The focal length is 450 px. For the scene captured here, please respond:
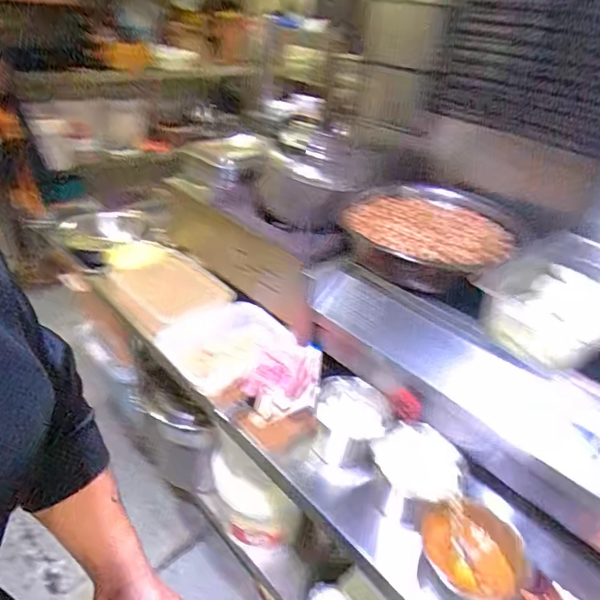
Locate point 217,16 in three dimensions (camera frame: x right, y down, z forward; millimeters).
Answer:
(-375, -1285, 2053)

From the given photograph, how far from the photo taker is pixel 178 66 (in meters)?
2.335

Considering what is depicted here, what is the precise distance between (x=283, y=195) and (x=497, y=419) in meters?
0.642

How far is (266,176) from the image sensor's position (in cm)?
105.3

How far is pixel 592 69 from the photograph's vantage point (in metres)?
0.668

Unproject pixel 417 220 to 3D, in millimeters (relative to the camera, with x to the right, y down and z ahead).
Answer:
(235, -158, 902)

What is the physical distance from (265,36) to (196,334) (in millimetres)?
1608

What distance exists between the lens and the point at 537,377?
66.0 cm

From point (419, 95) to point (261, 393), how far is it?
81.7 centimetres

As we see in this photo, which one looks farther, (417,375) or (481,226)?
(481,226)

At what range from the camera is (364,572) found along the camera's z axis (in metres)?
0.685

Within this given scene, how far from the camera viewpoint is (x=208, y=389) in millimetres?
934

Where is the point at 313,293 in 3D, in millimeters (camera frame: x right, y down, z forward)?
(26, -12, 893)

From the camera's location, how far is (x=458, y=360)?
2.355 feet

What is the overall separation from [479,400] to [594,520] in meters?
0.206

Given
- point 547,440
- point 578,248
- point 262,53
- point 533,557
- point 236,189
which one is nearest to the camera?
point 547,440

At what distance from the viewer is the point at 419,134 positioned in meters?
1.087

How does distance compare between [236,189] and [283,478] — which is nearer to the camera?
[283,478]

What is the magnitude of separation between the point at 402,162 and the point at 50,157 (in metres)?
1.887

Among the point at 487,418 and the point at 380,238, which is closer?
the point at 487,418

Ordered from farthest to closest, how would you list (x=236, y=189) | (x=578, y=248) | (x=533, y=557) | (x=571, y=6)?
(x=236, y=189), (x=578, y=248), (x=533, y=557), (x=571, y=6)

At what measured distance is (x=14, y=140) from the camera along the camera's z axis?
6.587 ft

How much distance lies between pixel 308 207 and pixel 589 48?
1.829ft
